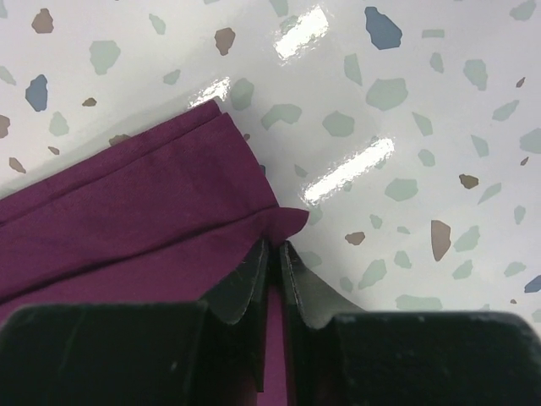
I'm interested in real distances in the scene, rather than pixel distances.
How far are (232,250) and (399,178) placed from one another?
9.5 cm

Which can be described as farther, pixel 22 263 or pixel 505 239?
pixel 505 239

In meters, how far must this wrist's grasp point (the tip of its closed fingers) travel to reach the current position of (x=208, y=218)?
0.039

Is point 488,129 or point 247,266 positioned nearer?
point 247,266

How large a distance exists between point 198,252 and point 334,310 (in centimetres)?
11.1

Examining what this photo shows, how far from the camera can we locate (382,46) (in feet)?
0.493

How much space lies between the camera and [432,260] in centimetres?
19.6

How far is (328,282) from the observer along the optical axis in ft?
0.643

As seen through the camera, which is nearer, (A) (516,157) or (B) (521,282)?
(A) (516,157)

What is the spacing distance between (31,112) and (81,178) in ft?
0.116

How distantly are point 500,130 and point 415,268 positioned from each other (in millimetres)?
87

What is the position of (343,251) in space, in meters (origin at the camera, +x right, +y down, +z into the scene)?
(0.038, 0.025, 0.189)

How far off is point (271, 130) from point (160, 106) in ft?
0.173

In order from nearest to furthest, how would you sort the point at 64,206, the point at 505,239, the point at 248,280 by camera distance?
the point at 248,280 < the point at 64,206 < the point at 505,239

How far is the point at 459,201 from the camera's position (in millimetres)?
183

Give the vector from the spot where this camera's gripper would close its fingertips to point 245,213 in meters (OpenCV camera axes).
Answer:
(-0.014, -0.015, 0.016)

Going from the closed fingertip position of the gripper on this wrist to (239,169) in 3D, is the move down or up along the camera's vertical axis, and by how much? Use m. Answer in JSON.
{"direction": "up", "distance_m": 0.036}

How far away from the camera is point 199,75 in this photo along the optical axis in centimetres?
14.9

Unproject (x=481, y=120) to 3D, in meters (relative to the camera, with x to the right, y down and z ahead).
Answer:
(0.104, -0.044, 0.167)

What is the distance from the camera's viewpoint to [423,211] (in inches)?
7.22

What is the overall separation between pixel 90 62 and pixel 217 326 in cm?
14.8

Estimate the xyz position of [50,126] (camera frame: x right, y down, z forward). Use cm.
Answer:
(-10.5, -3.8, 15.1)

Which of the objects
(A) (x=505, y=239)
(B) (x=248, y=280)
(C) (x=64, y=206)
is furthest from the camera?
(A) (x=505, y=239)

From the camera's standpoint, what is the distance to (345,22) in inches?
5.73

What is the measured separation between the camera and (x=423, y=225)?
0.187 m

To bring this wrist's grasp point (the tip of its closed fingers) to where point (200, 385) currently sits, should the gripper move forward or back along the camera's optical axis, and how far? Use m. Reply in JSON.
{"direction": "back", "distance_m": 0.111}

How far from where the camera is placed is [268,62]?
0.149m
